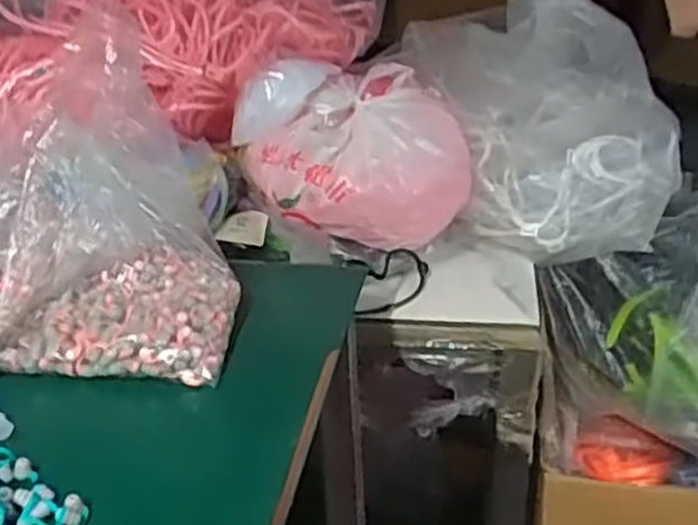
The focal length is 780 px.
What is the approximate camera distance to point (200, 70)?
2.780 feet

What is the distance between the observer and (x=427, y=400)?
0.893m

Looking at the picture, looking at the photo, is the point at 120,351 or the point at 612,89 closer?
the point at 120,351

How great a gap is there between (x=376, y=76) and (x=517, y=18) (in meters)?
0.173

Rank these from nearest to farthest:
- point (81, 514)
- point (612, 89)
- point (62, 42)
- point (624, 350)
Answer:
point (81, 514) → point (62, 42) → point (624, 350) → point (612, 89)

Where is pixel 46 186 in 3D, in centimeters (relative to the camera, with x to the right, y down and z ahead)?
(-25.0, -6.3, 64.2)

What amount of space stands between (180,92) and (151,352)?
0.357 m

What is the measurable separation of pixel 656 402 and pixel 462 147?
36.0 centimetres

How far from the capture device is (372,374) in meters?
0.880

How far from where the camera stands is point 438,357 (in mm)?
852

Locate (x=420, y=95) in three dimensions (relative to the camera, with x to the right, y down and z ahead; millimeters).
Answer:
(84, -197, 911)

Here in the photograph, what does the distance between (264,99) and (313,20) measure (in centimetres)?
16.6

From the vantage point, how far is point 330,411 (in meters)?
0.873

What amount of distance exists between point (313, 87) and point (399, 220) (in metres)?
0.189

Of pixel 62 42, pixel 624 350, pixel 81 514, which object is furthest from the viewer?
pixel 624 350

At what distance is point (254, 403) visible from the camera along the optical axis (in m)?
0.889

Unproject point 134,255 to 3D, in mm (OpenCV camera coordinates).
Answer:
(-189, -6, 684)

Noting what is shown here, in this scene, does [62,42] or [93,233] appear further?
[62,42]

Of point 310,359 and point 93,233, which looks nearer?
point 93,233

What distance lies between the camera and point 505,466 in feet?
3.313

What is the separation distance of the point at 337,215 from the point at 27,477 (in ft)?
1.378

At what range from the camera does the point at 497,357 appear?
32.77 inches

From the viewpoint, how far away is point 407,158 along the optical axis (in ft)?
2.710
